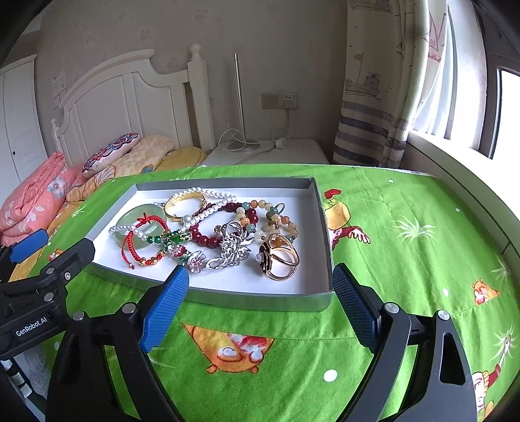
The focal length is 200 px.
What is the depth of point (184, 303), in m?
0.157
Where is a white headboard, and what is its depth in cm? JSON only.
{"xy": [120, 97], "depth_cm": 80.9}
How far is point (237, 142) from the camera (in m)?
0.932
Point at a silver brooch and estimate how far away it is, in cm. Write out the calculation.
Position in the image: (235, 251)
Endpoints: (220, 243), (249, 255)
Apparent size = √((249 − 220)² + (255 − 243)²) = 31 px
Physical size ≈ 3.0 cm
Depth = focal length × physical size / apparent size = 200 × 3.0 / 31 = 19.4 cm
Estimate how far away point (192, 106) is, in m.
0.878
